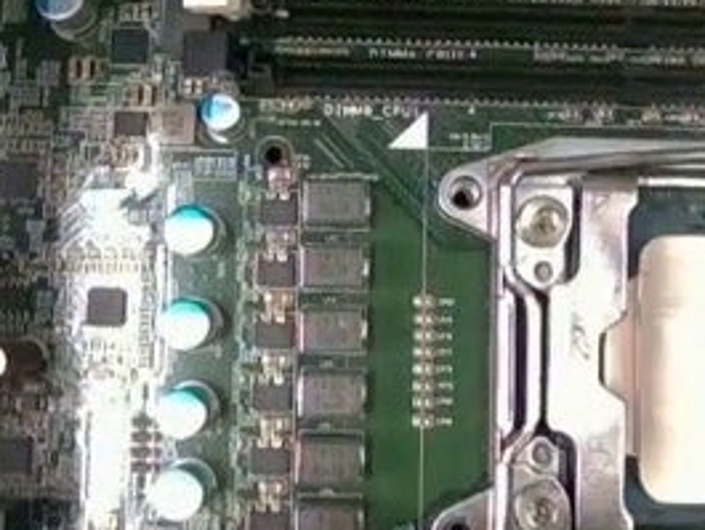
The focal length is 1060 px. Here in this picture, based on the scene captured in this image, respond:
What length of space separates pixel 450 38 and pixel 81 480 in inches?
3.80

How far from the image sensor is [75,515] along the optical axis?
180 millimetres

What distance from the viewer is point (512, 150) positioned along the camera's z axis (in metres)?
0.18

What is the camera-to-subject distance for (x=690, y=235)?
0.563 feet

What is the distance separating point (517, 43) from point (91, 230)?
0.260 feet

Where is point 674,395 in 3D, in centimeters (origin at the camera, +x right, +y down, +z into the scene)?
(5.2, 2.1, 16.9)

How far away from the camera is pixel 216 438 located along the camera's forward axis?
0.18 m

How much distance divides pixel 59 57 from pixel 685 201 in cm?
11.0

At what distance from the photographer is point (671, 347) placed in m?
0.17

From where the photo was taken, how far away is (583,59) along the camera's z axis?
178mm

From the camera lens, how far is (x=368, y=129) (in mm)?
181

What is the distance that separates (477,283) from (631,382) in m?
0.03

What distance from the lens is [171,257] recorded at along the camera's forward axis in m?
0.18

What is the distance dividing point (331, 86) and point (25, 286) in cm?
6.1

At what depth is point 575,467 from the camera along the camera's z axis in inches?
6.73

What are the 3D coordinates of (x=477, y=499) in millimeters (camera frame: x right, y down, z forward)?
(21, 39, 176)

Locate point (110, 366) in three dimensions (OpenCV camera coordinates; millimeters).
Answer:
(-40, 17, 181)
